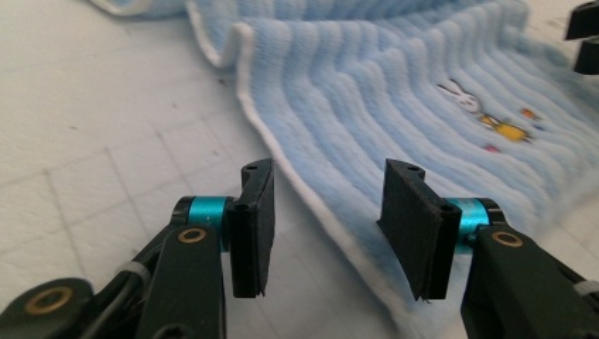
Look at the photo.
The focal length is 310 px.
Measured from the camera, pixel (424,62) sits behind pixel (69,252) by 91 mm.
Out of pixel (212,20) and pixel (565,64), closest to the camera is pixel (212,20).
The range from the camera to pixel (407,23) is 205 mm.
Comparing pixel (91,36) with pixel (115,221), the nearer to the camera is pixel (115,221).
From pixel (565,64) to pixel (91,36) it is 299 mm.
